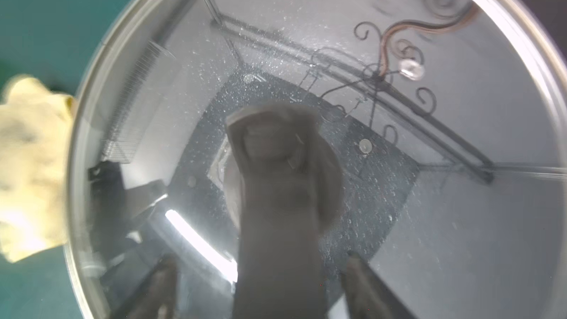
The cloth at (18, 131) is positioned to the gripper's left.
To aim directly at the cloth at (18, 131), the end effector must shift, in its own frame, down.
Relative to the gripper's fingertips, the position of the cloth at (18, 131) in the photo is higher.
